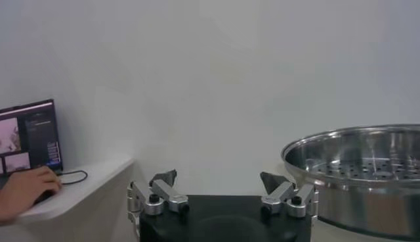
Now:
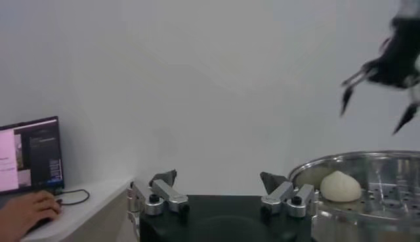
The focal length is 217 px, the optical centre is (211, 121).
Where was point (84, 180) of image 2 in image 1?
[82, 161]
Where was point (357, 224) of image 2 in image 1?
[348, 190]
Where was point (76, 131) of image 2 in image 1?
[72, 113]
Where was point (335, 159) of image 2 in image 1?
[330, 135]
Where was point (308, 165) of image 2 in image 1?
[303, 141]
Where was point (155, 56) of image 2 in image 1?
[149, 35]
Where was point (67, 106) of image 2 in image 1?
[62, 89]
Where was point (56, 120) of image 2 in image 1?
[52, 103]
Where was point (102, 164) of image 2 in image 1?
[99, 146]
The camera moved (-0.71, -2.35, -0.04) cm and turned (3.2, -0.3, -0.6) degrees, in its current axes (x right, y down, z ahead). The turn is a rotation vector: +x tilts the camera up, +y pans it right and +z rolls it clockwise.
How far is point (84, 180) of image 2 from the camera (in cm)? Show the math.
Same point in image 1: (82, 161)
Lens distortion: small
Without the rotation = (82, 161) rotated by (-3.2, 0.3, 0.6) degrees = (82, 172)
Shift in y = 172 - 180 = -8 px, too small to triangulate
Depth ~ 77.4 cm
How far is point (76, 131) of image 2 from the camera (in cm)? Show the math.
Same point in image 1: (72, 113)
Lens distortion: small
Without the rotation = (72, 113) rotated by (-3.2, 0.3, 0.6) degrees = (74, 124)
Shift in y = 124 - 131 = -7 px, too small to triangulate
Depth ~ 77.0 cm
